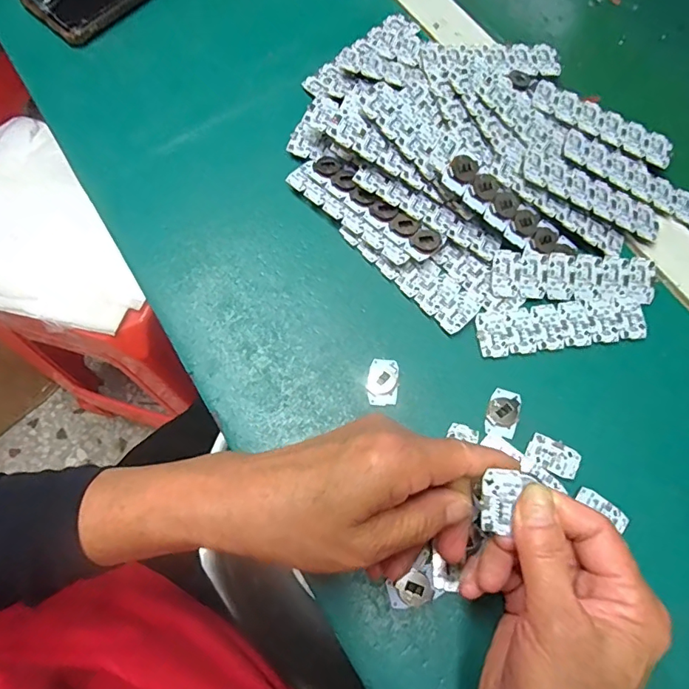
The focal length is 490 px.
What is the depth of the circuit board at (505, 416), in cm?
29.6
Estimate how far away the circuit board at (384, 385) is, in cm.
30.4
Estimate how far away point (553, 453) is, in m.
0.286
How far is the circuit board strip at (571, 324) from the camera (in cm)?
31.5
